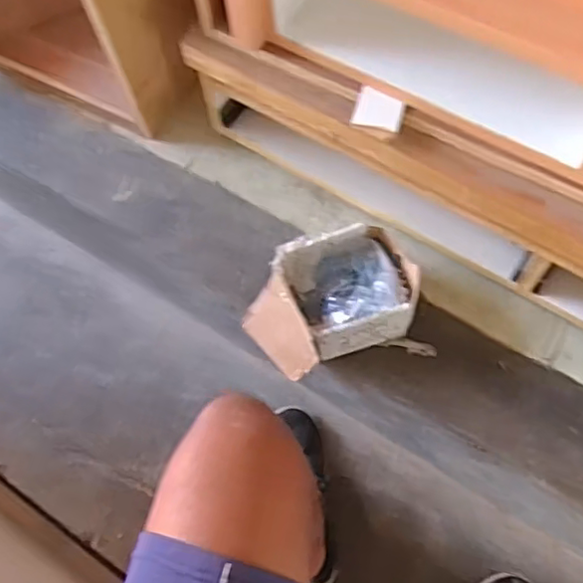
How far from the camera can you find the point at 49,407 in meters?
1.04

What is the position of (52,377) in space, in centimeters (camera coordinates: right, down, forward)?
(-41.8, 15.1, 108.1)

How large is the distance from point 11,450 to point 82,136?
0.54m

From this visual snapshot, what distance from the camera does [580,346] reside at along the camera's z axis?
0.80 m

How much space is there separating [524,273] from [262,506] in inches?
19.92

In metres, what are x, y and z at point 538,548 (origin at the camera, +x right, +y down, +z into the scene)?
(0.359, 0.374, 0.898)

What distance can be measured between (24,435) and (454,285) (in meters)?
0.73

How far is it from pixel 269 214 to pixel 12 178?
0.51 m

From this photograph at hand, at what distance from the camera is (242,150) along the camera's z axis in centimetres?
100.4

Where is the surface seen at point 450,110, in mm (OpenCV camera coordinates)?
(179, -204, 697)

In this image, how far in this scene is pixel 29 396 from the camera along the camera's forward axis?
104.5 centimetres

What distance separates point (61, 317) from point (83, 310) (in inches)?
2.01

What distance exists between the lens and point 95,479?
1.03m

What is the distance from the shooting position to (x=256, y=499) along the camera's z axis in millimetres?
448

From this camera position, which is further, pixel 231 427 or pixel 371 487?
pixel 371 487

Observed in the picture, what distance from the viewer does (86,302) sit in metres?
1.14

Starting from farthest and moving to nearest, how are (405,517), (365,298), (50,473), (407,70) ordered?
(50,473) → (405,517) → (365,298) → (407,70)

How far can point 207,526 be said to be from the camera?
0.44m

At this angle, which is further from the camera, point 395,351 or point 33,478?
point 33,478

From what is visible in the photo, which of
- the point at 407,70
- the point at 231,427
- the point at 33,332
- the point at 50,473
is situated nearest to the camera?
the point at 231,427

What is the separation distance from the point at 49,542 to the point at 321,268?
690mm

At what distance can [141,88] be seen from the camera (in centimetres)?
92.5

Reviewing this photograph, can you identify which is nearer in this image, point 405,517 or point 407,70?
point 407,70
